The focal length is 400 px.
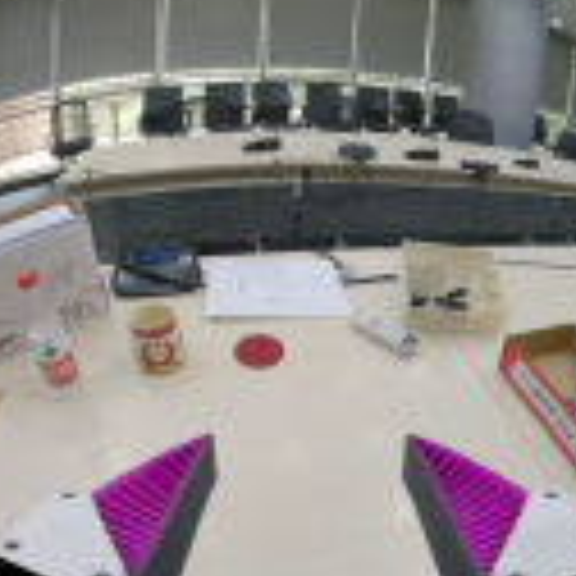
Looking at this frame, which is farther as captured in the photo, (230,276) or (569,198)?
(569,198)

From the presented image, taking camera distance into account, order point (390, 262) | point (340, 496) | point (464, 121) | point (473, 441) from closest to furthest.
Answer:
point (340, 496), point (473, 441), point (390, 262), point (464, 121)

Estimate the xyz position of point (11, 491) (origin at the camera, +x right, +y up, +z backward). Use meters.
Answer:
(-0.406, -0.289, -0.407)

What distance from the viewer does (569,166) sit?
2.742 meters

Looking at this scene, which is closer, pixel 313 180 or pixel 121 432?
pixel 121 432

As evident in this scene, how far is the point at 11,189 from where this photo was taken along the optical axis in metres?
4.186

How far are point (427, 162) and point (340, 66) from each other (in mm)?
3924

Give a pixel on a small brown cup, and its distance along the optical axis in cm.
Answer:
(157, 340), 61.2 cm

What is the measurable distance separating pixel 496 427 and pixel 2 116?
5892 millimetres

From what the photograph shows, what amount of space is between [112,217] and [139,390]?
5.519ft

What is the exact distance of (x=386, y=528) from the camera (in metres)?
0.418

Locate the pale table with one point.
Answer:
(313,422)

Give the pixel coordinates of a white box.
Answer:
(20, 262)

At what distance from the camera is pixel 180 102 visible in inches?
165.65

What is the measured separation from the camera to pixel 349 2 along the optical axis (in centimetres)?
457.4

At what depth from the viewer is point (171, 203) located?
208.3 cm

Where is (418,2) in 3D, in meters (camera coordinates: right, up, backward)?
(1.942, 4.472, -4.773)

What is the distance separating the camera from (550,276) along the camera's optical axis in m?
0.993

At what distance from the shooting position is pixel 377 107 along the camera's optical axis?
5.236 meters

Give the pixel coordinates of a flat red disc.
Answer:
(258,354)

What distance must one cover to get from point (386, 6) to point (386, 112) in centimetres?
173.4
